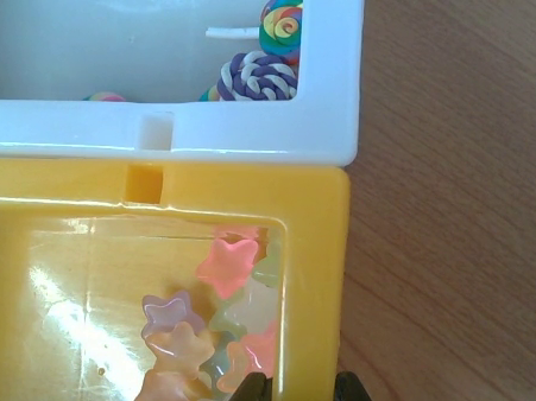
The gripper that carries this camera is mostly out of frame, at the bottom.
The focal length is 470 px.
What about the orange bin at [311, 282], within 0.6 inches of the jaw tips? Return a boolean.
false
